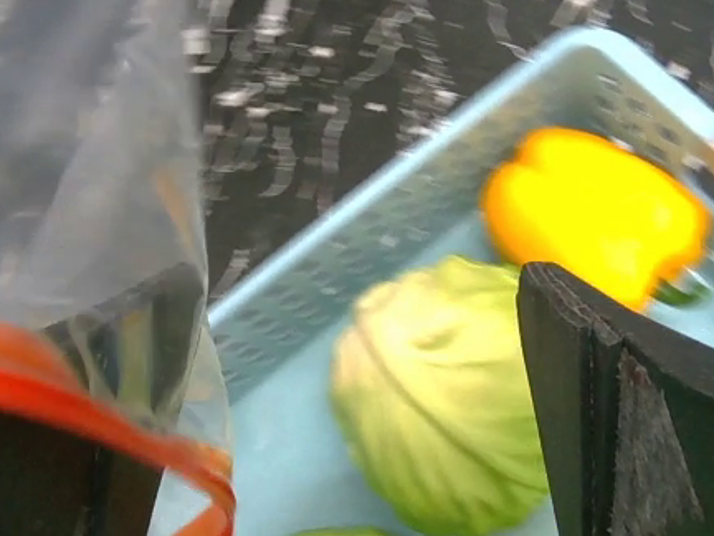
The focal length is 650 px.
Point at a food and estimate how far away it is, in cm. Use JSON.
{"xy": [430, 392], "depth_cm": 21.2}
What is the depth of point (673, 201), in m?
0.237
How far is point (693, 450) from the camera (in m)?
0.070
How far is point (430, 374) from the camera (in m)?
0.213
